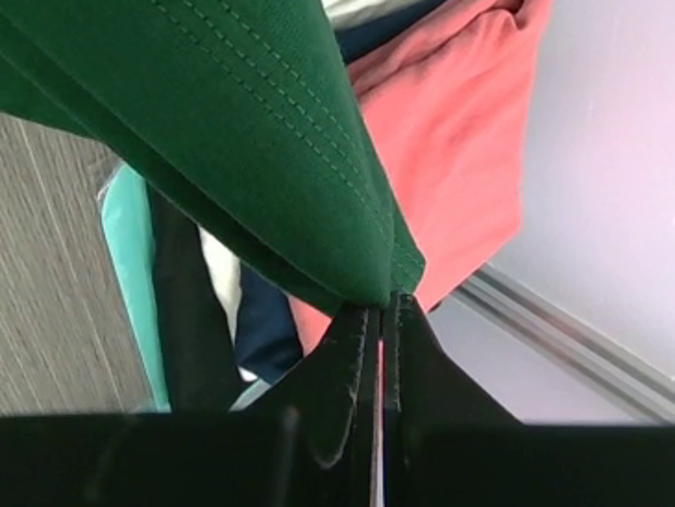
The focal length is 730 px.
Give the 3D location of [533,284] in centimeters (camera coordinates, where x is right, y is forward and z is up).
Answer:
(16.7, 60.6, -2.6)

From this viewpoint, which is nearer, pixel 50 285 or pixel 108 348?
pixel 50 285

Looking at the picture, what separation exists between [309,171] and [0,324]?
0.254 metres

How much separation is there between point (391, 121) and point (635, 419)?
1.202ft

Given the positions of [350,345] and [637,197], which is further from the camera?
[637,197]

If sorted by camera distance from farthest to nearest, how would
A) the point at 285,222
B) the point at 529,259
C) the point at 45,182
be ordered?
the point at 529,259 → the point at 45,182 → the point at 285,222

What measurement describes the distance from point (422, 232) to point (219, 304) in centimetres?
11.8

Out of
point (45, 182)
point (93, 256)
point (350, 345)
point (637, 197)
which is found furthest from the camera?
point (637, 197)

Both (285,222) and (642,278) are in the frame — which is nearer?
(285,222)

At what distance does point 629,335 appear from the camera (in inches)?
21.97

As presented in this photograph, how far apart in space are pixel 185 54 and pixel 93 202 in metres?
0.229

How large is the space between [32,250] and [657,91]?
0.364 meters

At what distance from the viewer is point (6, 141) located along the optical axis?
289mm

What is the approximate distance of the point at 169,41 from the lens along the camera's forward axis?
12.5 cm

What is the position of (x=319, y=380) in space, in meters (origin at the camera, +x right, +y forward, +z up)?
(-0.002, 0.093, -0.016)

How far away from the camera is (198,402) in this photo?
0.445 m

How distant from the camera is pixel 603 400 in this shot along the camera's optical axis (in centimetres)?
56.4

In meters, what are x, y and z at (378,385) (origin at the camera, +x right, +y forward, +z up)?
(0.005, 0.094, -0.017)

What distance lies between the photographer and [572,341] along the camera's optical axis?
0.584 meters

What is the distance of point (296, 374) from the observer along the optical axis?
0.096m

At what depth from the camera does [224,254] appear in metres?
0.373

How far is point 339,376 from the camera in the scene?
0.308ft

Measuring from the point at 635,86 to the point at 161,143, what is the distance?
39.0 centimetres
